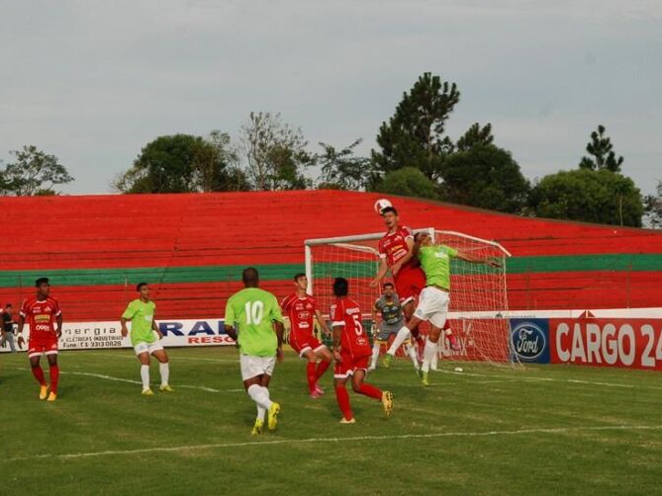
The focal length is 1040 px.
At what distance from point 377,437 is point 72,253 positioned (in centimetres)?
4603

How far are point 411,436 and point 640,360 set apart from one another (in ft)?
46.6

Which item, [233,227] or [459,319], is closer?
[459,319]

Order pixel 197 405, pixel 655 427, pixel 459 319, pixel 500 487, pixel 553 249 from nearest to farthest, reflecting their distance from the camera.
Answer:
pixel 500 487, pixel 655 427, pixel 197 405, pixel 459 319, pixel 553 249

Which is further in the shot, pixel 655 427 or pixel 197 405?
pixel 197 405

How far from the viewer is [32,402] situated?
18.2m

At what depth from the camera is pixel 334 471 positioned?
10.1 meters

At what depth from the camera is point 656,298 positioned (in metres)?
47.3

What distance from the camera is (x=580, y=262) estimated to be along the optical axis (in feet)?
167

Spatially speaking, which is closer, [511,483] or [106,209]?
[511,483]

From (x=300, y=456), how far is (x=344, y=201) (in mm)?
52244

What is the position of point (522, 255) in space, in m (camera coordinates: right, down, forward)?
(9.80, 0.38, 53.34)

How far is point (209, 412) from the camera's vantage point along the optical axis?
1567cm

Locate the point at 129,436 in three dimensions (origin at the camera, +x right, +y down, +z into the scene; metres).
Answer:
(-2.54, 2.37, 13.11)

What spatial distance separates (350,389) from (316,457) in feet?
23.9

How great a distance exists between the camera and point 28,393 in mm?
20033

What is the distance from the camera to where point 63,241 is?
5796cm

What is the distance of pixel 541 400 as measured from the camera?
1623 cm

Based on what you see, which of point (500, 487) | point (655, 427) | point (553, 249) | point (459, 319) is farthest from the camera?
point (553, 249)

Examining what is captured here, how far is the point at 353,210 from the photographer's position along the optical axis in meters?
61.5

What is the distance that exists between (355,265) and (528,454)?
2494 cm

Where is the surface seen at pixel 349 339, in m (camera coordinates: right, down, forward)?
(0.25, 1.22, 13.95)

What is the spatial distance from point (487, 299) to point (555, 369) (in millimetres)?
4469
